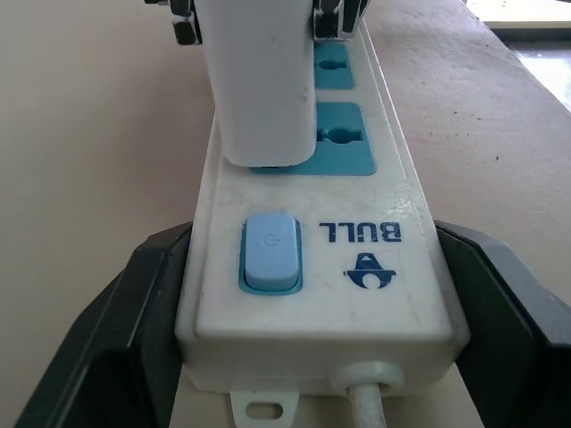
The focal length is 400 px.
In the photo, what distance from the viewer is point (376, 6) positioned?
257 mm

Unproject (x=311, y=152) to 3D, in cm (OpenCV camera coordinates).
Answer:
(0.7, -1.6, 10.4)

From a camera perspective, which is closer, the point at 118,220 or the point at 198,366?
the point at 198,366

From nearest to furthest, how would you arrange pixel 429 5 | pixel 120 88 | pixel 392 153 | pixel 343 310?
pixel 343 310
pixel 392 153
pixel 120 88
pixel 429 5

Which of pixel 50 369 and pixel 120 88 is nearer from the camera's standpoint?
pixel 50 369

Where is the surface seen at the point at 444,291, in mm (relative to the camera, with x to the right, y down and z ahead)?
(32, 16, 81)

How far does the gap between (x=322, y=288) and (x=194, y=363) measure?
0.100 feet

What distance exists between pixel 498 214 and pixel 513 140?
0.05 meters

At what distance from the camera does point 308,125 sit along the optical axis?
0.319ft

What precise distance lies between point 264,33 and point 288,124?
23mm

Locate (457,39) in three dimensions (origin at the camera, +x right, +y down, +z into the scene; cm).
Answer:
(10.2, -10.4, 23.3)

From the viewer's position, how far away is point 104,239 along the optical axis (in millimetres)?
125

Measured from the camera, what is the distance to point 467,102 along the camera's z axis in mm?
191

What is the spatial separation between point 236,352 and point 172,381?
0.01 meters

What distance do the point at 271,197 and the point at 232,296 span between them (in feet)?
0.09

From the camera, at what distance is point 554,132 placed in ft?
0.59

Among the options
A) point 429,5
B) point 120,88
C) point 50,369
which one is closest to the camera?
point 50,369

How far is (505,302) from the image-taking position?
68 mm

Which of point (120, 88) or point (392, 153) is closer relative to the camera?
point (392, 153)

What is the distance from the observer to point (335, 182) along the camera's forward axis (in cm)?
10.2

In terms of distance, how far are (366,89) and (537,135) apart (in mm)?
95

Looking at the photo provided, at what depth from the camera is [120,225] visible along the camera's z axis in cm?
12.9

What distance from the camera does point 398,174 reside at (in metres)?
0.11
